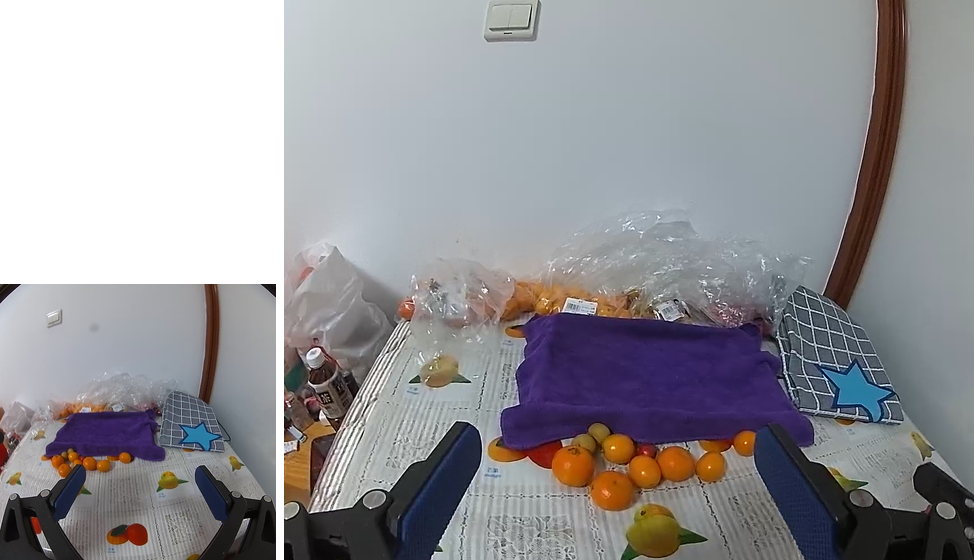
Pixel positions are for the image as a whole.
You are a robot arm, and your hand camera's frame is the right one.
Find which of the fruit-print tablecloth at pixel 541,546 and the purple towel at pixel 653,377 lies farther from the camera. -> The purple towel is further away.
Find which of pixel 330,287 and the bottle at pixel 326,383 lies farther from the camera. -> Pixel 330,287 is further away.
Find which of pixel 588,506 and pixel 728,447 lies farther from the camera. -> Pixel 728,447 is further away.
